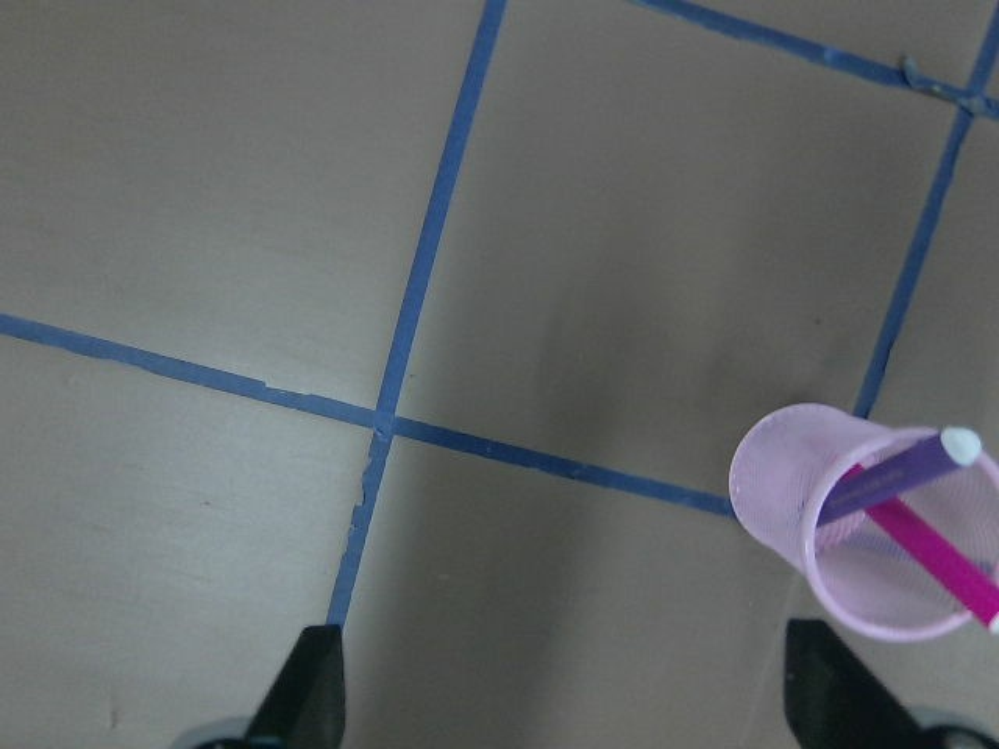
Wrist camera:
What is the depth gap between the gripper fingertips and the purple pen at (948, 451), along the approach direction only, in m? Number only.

0.115

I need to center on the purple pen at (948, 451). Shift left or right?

right

